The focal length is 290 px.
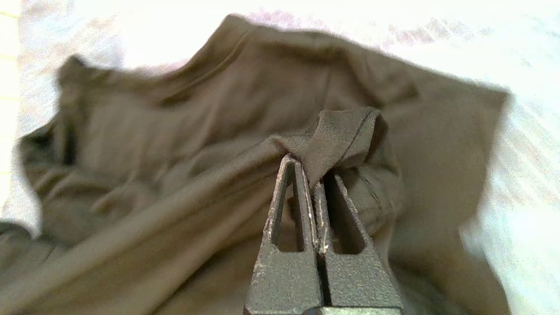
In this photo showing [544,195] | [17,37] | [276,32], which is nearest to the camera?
[544,195]

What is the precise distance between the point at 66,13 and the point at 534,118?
0.440m

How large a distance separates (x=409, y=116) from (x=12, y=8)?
1.637ft

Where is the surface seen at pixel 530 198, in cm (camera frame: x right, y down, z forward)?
(12.5, 2.0, 14.3)

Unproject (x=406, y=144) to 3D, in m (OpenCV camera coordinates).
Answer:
(0.065, -0.007, 0.151)

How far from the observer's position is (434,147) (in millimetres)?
145

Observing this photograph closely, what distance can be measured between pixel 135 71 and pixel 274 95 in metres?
0.150

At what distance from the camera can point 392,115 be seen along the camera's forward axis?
0.157 m

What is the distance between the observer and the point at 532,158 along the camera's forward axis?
0.472 feet

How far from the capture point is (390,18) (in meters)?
0.177

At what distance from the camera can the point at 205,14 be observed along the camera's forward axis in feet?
0.781

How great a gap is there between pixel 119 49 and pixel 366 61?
24.2cm

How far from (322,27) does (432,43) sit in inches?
2.73

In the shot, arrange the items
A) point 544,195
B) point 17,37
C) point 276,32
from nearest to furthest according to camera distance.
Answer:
point 544,195 < point 276,32 < point 17,37

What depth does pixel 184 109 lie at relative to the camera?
0.750 feet

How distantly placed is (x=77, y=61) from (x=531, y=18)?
36.5 centimetres

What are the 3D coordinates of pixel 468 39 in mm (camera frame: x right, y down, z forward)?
(104, -65, 159)

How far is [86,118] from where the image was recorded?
0.277m

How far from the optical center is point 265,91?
0.195 metres

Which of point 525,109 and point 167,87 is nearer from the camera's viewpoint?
point 525,109

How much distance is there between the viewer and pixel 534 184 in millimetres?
143

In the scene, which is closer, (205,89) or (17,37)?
(205,89)

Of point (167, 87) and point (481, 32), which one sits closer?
point (481, 32)
